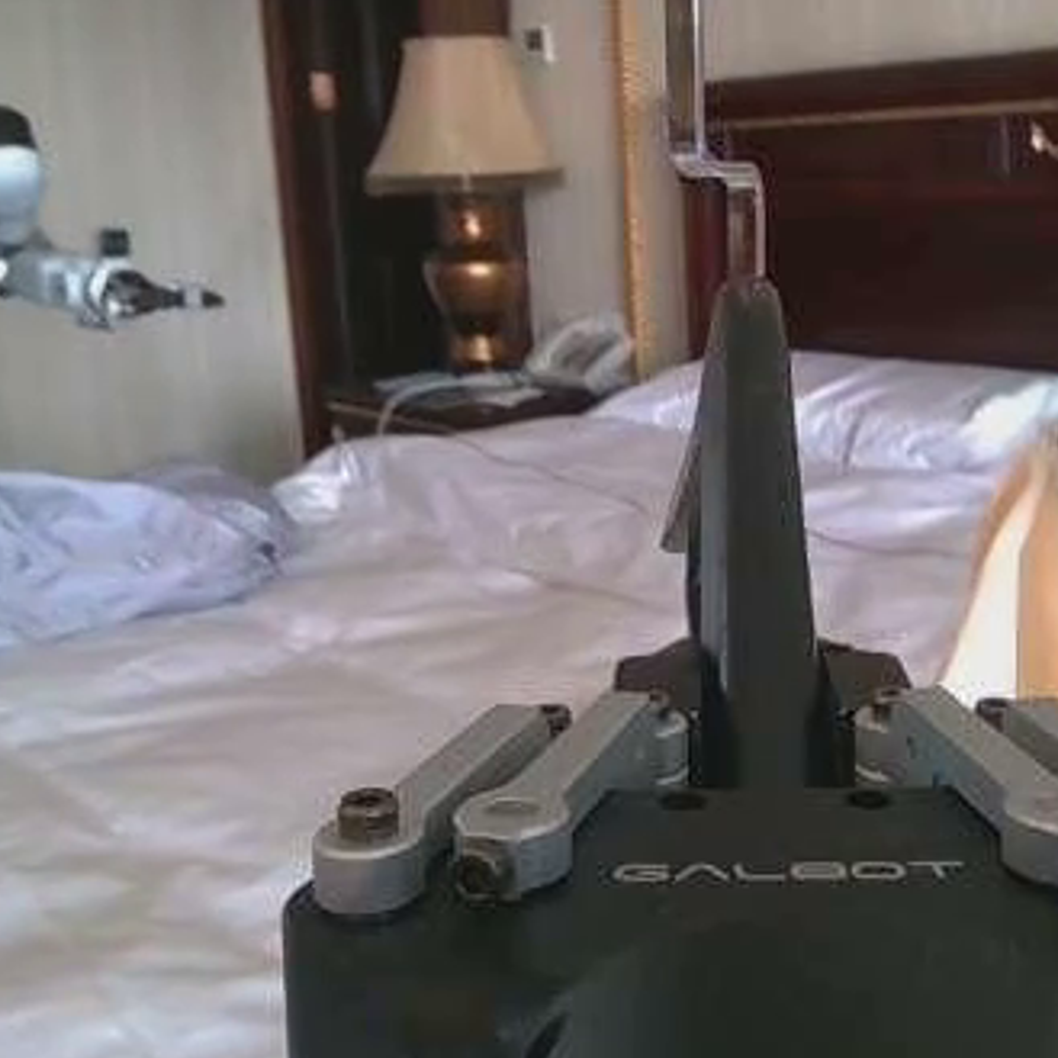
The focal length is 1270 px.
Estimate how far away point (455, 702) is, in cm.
109.2
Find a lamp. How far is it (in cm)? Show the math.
Position in the image: (464, 139)
Edge pixels: (439, 306), (483, 37)
Span in pixels = sqrt((483 - 439)^2 + (306 - 37)^2) = 273 px
Physical span: about 59.2 cm
Depth = focal length * physical span / span in pixels = 1270 * 59.2 / 273 = 275.4 cm
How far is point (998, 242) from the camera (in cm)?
213.0
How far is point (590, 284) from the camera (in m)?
2.937
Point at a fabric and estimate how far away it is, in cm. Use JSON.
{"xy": [43, 557], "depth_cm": 135.2}
